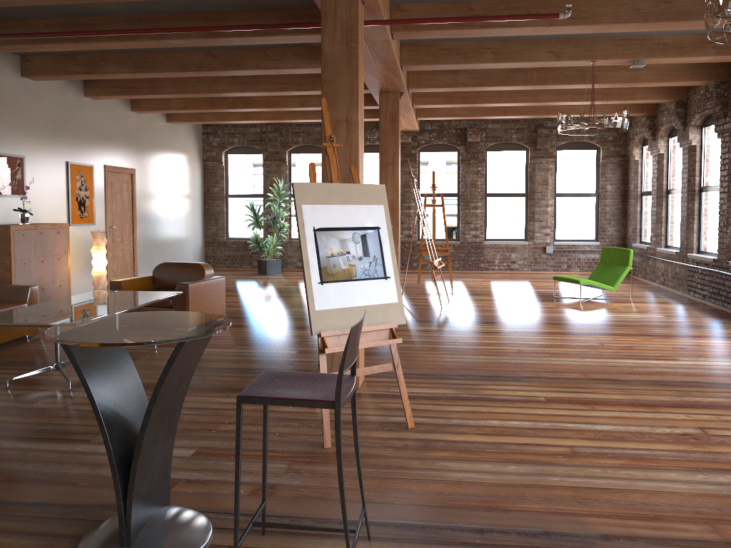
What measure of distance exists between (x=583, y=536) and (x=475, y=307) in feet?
20.6

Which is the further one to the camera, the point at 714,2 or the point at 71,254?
the point at 71,254

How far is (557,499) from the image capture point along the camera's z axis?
3046 mm

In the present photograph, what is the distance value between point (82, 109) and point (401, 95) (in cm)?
486

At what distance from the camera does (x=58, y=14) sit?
21.2 feet

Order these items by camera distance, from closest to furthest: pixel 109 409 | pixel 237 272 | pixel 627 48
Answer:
pixel 109 409
pixel 627 48
pixel 237 272

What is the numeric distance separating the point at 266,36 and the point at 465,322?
4.05m

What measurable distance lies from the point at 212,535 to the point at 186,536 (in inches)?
5.8

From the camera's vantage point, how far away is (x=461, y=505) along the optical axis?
117 inches

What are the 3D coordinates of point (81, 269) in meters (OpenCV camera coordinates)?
(-4.33, 0.37, 9.63)

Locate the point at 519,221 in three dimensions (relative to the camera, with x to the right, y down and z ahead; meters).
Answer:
(3.38, -0.51, 13.88)

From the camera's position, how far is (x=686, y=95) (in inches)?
394

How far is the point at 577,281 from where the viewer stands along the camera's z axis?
9350 mm

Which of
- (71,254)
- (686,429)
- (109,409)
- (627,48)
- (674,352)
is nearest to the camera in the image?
(109,409)

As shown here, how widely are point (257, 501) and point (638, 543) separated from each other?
170 cm

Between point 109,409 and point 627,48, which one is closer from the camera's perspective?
point 109,409

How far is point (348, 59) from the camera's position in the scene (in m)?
4.78

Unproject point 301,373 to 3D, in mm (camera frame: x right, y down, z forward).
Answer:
(-265, 534, 2622)

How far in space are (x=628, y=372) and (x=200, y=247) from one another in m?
10.8

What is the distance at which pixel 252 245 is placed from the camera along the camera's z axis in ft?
47.5

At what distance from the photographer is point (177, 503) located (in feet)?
9.86

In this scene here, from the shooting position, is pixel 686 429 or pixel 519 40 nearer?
pixel 686 429

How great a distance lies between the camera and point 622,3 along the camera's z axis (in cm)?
590
